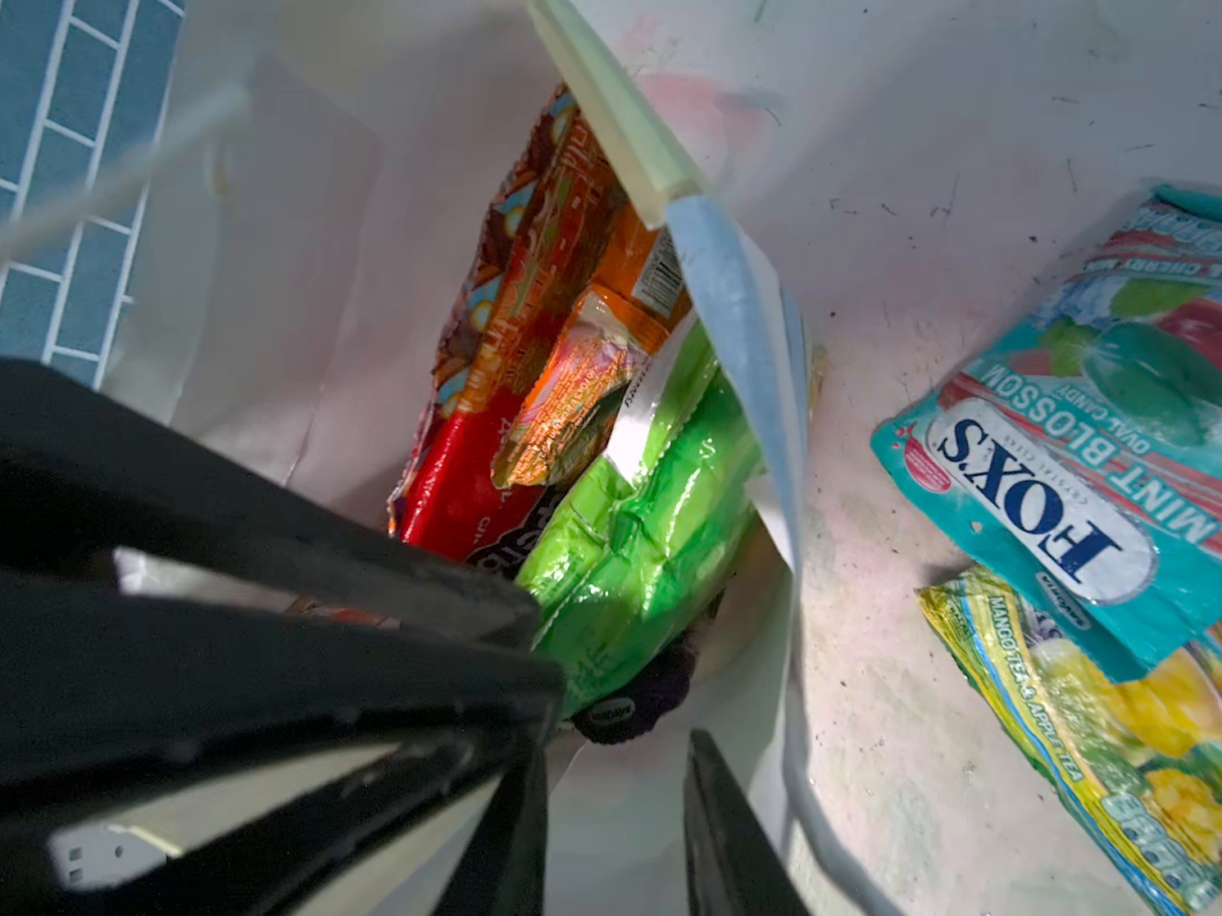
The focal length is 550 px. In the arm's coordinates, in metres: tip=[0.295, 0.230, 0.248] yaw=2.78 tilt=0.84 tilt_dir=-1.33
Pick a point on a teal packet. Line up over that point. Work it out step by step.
Teal packet: at (1143, 456)
Where the gripper would land: (842, 630)
Offset right in the picture ≈ 0.118 m
Offset up in the picture ≈ 0.069 m
Picture right, in the arm's axes = (cos(yaw), sin(yaw)) = (cos(2.78), sin(2.78)) = (-0.935, 0.354)
Picture up, in the arm's axes = (-sin(yaw), cos(yaw)) = (-0.354, -0.935)
Move = offset right × picture right + offset up × picture up = 0.118 × (-0.935, 0.354) + 0.069 × (-0.354, -0.935) = (-0.135, -0.023) m
New position = tip + move = (0.295, 0.230) + (-0.135, -0.023) = (0.160, 0.207) m
Distance to move = √((-0.135)² + (-0.023)²) = 0.137 m
Lined up before the move (within 0.02 m)? 0.137 ≥ 0.02, so no
